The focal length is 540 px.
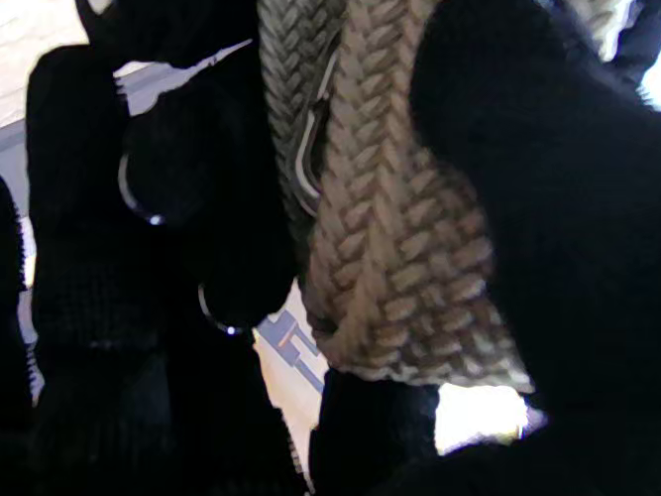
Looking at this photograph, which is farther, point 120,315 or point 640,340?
point 120,315

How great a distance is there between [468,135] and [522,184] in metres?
0.010

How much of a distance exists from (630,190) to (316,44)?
55 mm

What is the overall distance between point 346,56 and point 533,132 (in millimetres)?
36

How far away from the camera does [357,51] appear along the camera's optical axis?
0.299 feet

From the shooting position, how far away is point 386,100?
91mm

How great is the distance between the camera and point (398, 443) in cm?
11.6

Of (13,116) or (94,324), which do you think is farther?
(13,116)

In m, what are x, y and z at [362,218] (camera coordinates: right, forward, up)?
(0.005, 0.095, 0.005)

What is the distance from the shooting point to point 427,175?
9.1 cm

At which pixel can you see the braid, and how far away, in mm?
(423, 180), 91 mm

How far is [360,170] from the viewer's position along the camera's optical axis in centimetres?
9.4

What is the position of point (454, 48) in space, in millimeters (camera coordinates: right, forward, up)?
(17, 78, 28)

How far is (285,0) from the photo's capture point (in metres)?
0.092

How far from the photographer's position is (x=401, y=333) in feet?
0.318

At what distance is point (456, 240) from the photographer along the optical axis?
93 millimetres

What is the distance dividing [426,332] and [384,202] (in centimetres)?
2.3
